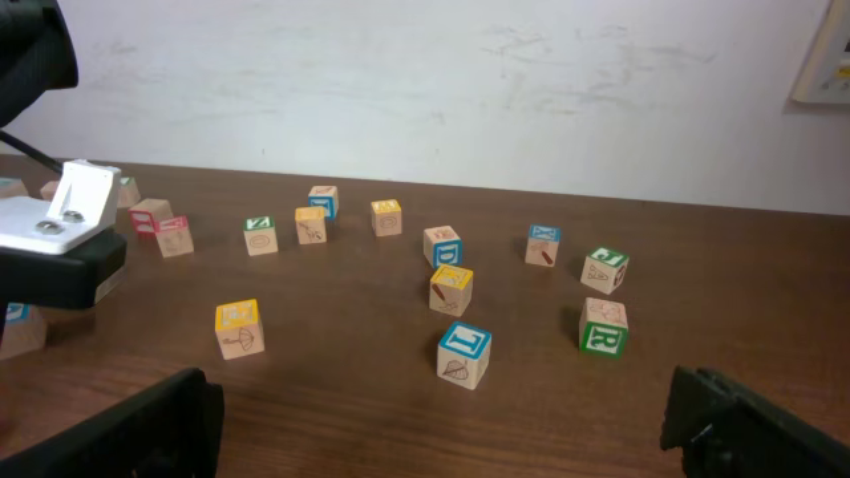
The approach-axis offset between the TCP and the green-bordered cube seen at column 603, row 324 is 20 cm.
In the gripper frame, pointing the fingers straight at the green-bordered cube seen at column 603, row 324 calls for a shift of 14 cm to the right and 13 cm down.
